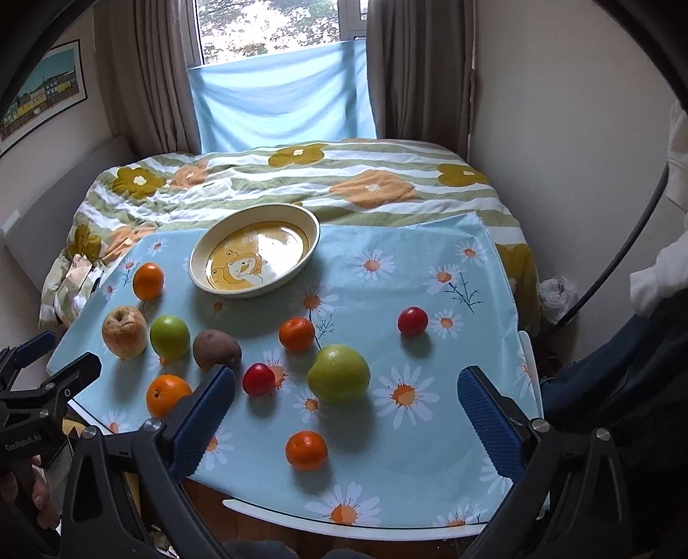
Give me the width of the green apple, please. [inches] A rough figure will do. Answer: 2 inches
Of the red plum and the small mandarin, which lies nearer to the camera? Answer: the small mandarin
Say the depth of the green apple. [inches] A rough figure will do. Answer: 8 inches
